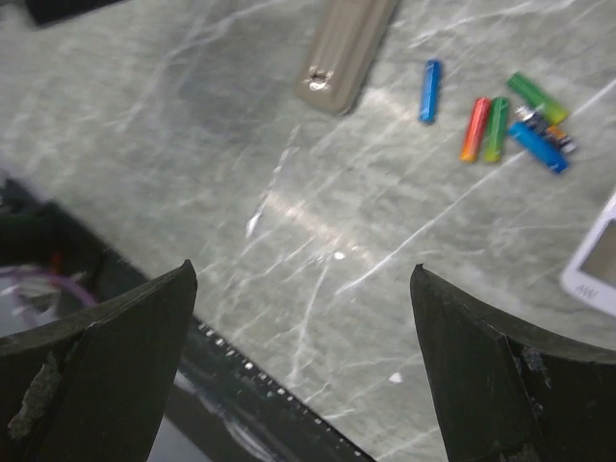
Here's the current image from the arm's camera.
Prompt: which way does the small grey battery cover at pixel 347,38 move in the image to get to the blue battery at pixel 537,146, up or down? Format: JSON
Response: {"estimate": "down"}

Prompt: Does the reddish battery at pixel 474,139 lie to the left of the gripper? Format: JSON
Response: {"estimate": false}

Prompt: Do the jaws appear to the right of the blue battery at pixel 537,146? Format: JSON
Response: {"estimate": false}

Prompt: in the image, relative to the reddish battery at pixel 474,139, is the small grey battery cover at pixel 347,38 left or right? Format: JSON
Response: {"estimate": "left"}

Prompt: When the small grey battery cover at pixel 347,38 is moved to the reddish battery at pixel 474,139, is the motion up or down in the image? Format: JSON
Response: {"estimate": "down"}

